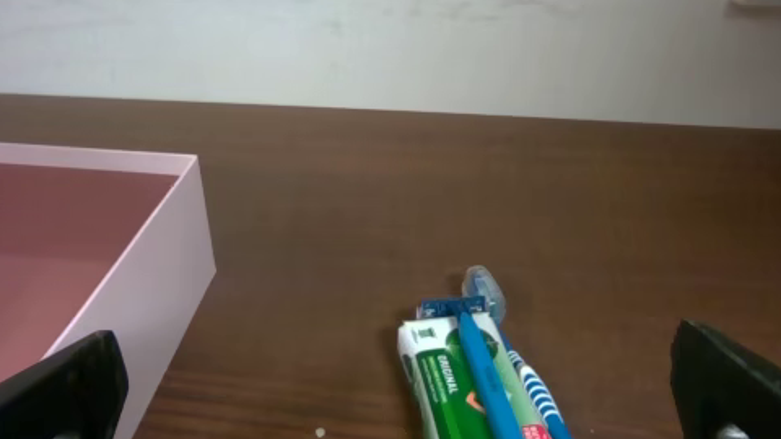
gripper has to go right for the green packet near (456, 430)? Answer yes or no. yes
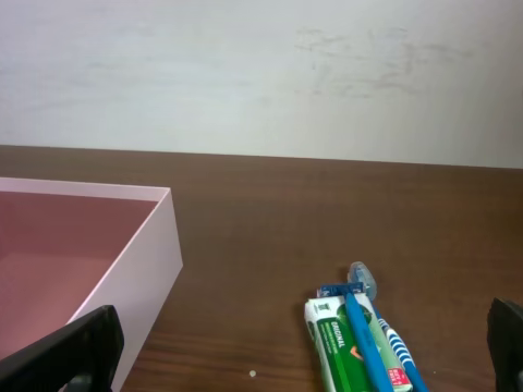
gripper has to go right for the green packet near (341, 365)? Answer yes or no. yes
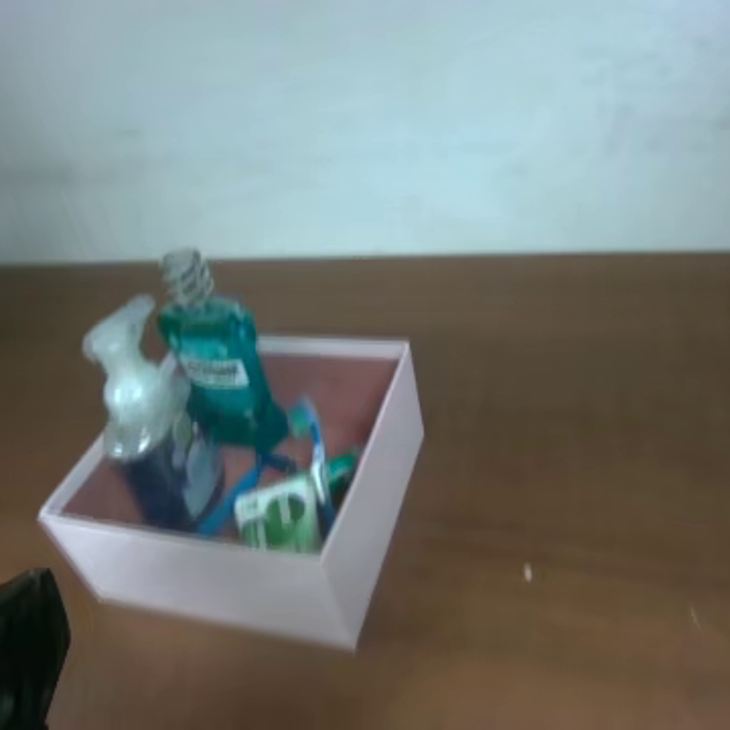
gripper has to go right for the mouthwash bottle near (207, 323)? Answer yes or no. no
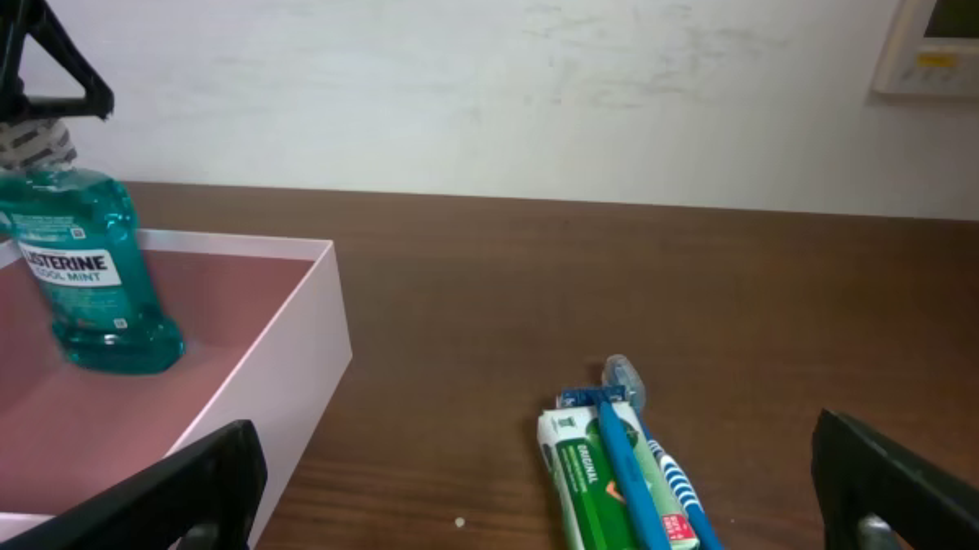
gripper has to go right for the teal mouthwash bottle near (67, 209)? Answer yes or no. no
